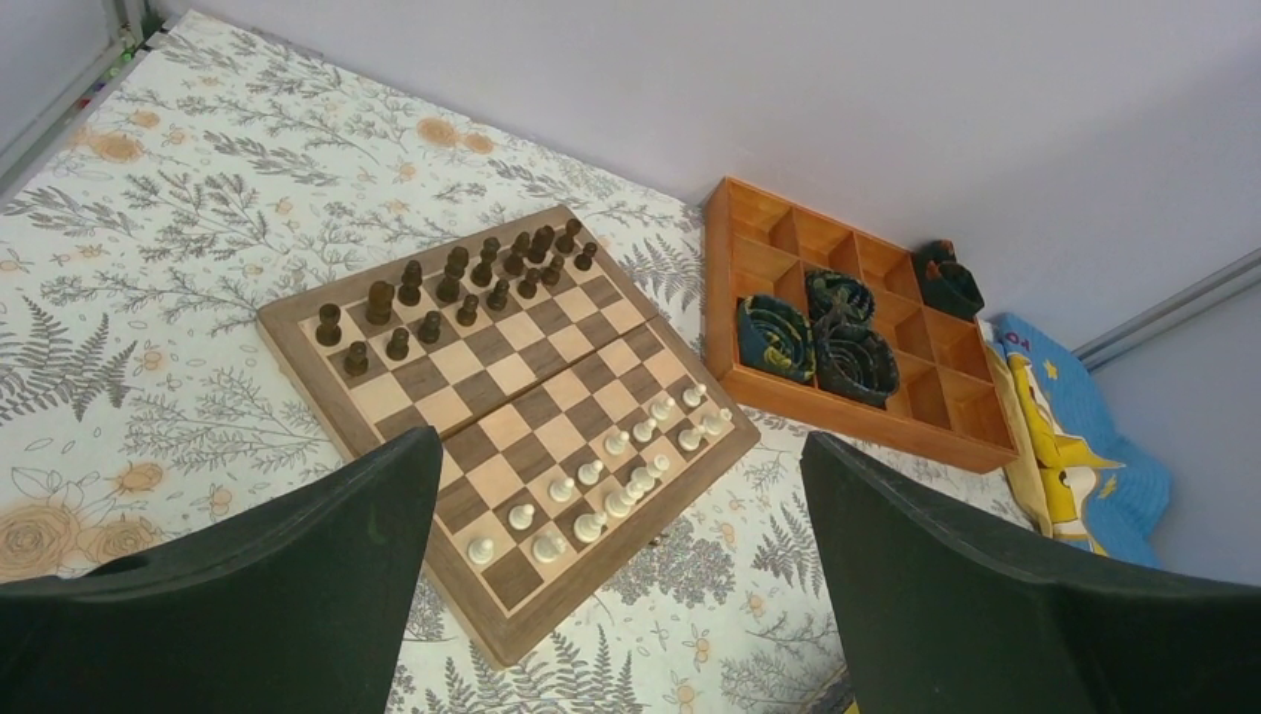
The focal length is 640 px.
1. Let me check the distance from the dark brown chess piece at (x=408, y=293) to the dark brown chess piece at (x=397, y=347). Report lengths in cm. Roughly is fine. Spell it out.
Five centimetres.
